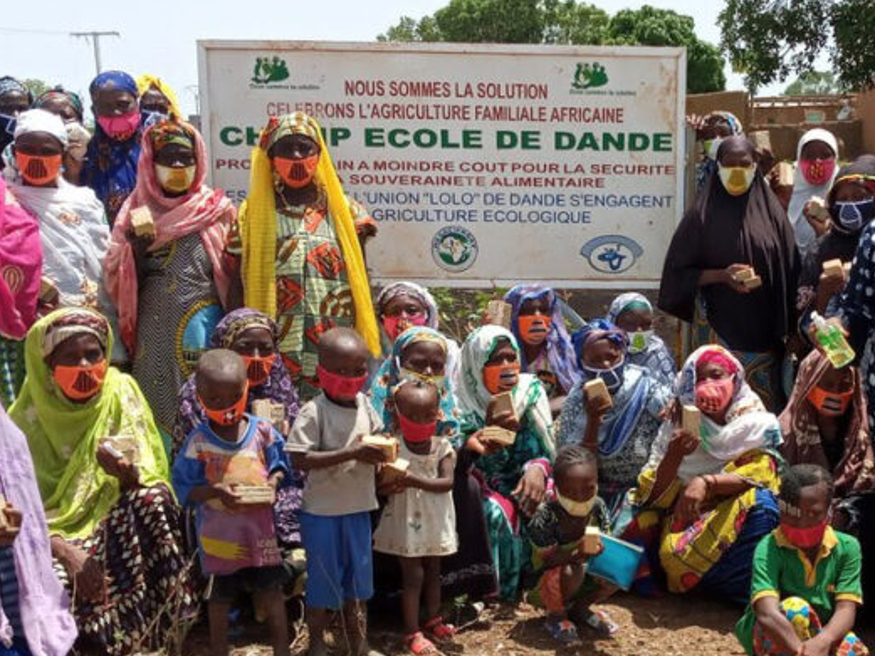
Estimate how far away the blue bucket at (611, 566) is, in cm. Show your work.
Endpoints: (588, 557), (636, 578)
Actual size ≈ 21.4 cm
Size in the image = √((636 − 588)² + (578 − 557)²) = 52 px
Focal length ≈ 1340 px
Depth = focal length × actual size / size in the image = 1340 × 21.4 / 52 = 551.5 cm
